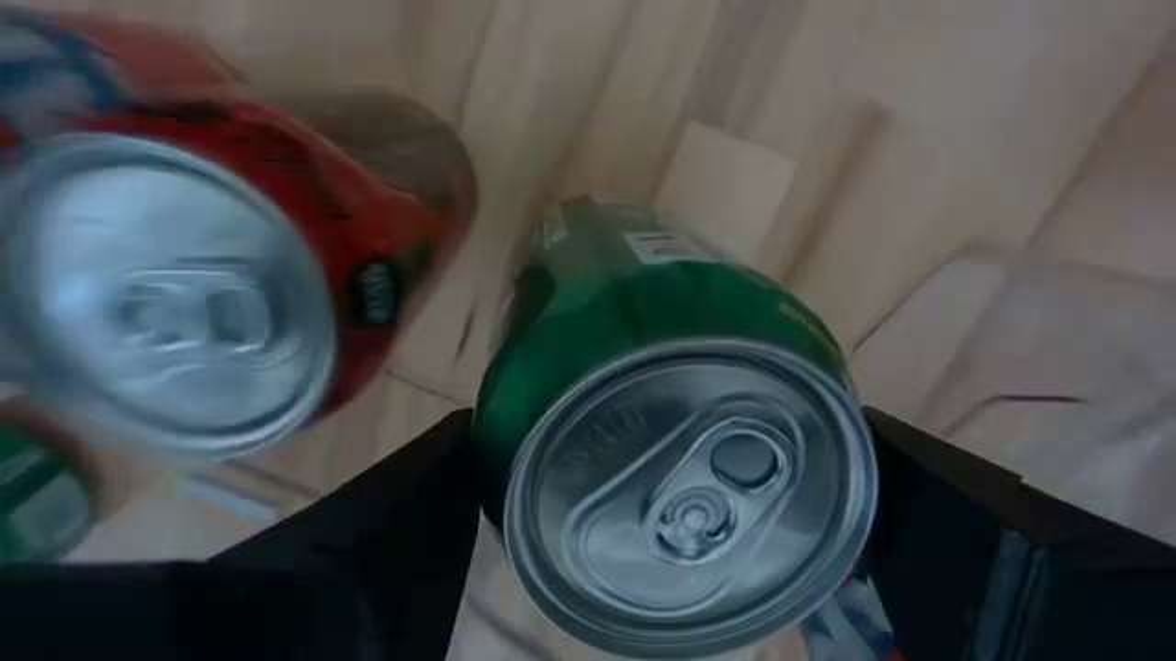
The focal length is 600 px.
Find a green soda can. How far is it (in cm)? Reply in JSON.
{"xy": [671, 459], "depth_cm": 8.5}
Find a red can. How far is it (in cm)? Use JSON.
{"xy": [203, 274], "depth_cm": 9.3}
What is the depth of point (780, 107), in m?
0.201
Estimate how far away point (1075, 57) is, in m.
0.196
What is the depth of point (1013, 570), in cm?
6.1
